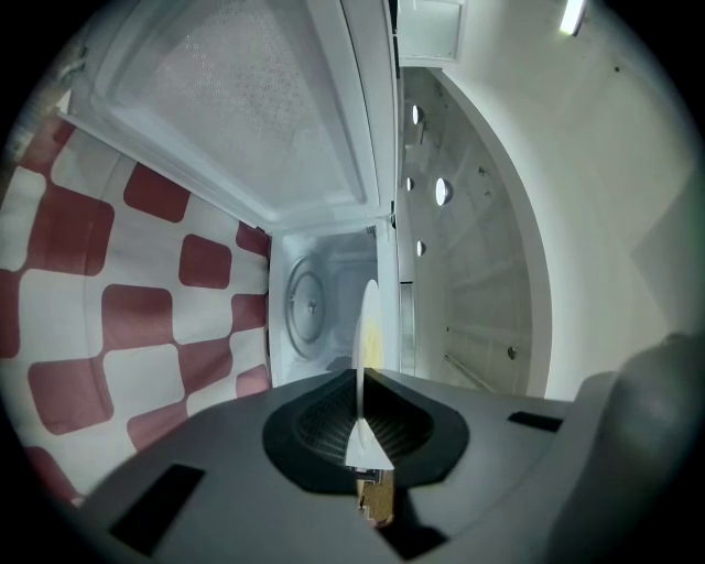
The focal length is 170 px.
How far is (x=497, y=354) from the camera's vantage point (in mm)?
2696

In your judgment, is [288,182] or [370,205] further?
[370,205]

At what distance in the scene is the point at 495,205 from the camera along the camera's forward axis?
2420mm

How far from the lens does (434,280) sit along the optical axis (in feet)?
17.782

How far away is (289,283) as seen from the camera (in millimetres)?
313

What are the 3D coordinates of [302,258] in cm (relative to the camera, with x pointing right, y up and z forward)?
(-11.6, 6.0, 35.8)

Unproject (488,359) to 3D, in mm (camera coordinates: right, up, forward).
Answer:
(3000, -1670, 2958)

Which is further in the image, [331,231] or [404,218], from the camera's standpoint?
[404,218]

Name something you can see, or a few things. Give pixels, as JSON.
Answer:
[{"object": "plate", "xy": [362, 329]}]

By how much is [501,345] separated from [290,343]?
4015 millimetres

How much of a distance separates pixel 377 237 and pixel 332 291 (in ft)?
1.007

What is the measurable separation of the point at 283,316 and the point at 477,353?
479.8cm

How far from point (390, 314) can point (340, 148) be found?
219mm

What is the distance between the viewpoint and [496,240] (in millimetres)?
2676

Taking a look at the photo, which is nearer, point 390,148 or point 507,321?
point 390,148

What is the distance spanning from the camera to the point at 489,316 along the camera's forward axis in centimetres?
311.6

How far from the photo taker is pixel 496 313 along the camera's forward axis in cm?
287.2

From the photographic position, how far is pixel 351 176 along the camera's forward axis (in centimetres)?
17.0
